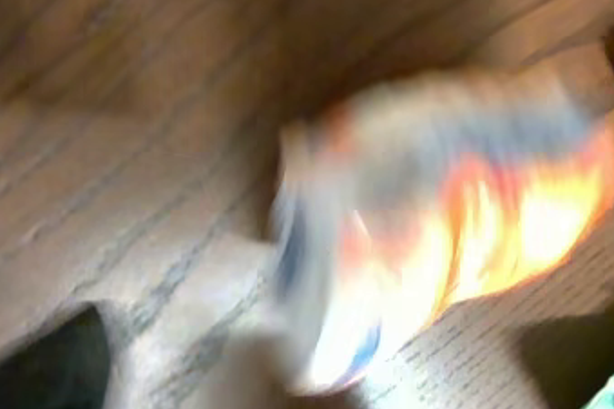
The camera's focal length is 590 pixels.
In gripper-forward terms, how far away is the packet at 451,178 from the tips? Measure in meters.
Around 0.042 meters to go.
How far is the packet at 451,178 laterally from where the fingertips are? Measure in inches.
Best guess: 0.7 inches to the right.
